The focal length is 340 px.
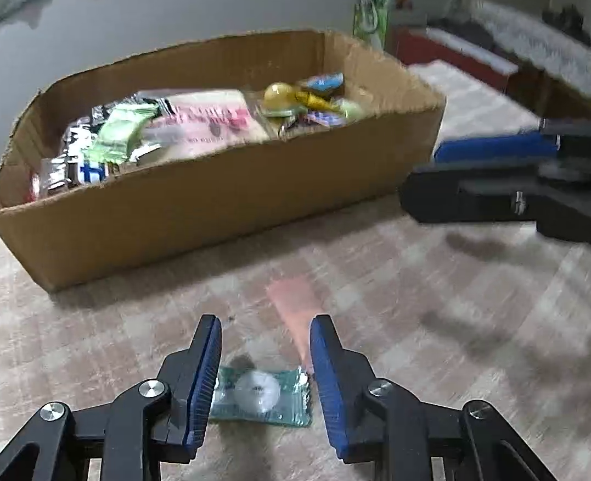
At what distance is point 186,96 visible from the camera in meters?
0.210

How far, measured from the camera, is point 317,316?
121mm

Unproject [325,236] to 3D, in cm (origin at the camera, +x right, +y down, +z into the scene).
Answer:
(1.7, -0.2, 18.8)

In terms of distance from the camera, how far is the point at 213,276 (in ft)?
0.548

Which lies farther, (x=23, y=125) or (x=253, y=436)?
(x=23, y=125)

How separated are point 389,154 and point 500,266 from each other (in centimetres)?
9.5

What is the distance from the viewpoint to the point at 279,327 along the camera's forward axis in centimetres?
15.1

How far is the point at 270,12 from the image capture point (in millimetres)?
629

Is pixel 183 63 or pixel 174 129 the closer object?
pixel 174 129

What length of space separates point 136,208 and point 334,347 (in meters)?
0.099

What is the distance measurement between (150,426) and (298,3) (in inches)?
32.90

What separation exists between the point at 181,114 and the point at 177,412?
166 millimetres

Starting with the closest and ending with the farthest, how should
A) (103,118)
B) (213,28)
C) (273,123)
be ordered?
1. (103,118)
2. (273,123)
3. (213,28)

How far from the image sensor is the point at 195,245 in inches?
6.78

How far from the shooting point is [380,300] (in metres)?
0.162

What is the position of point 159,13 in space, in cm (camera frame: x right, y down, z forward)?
(-24.6, -43.1, 49.6)

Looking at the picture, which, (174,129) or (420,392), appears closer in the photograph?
(420,392)

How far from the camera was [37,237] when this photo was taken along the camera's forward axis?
0.119 metres

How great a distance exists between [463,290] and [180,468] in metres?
0.160

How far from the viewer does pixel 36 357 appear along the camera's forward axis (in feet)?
0.417

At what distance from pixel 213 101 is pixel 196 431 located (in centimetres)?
20.0

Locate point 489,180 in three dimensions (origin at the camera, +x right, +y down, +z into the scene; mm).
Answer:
(57, -17, 86)

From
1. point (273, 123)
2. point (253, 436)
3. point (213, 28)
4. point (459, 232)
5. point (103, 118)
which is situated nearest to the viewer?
point (253, 436)
